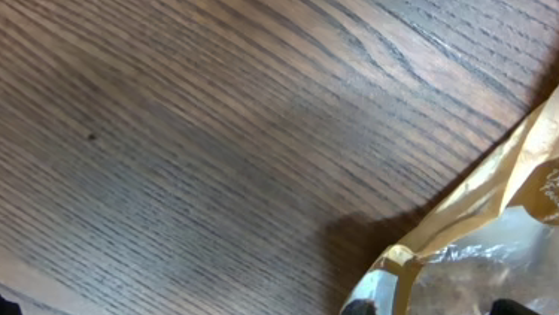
Q1. What's the camera's distance to the spot at (90, 14)?
A1. 0.175 metres

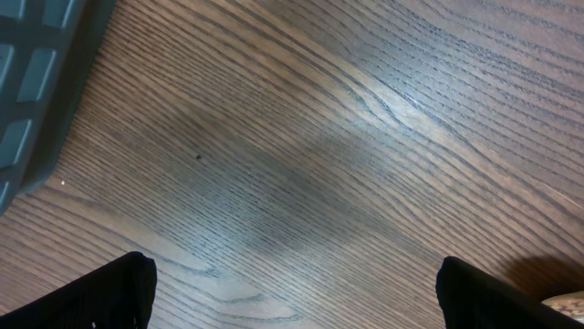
Q2. What's the camera's distance to the spot at (86, 64)?
A2. 0.177 metres

